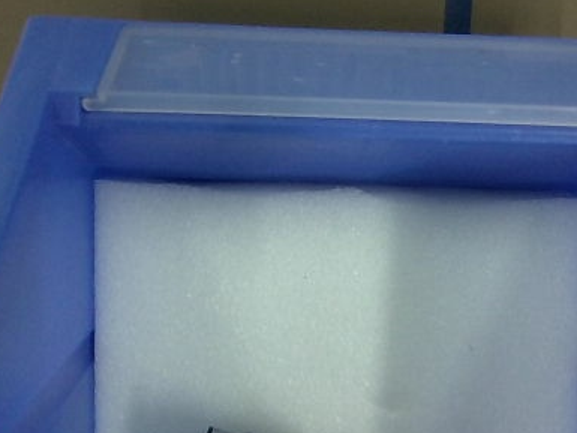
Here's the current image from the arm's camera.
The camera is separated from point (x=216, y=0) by 0.253 m.
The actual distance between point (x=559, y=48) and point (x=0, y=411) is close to 0.183 m.
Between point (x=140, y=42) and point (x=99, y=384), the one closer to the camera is point (x=140, y=42).
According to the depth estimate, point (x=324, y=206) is 0.233 m from the camera.
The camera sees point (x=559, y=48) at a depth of 0.208 m.
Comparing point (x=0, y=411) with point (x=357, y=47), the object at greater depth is point (x=357, y=47).
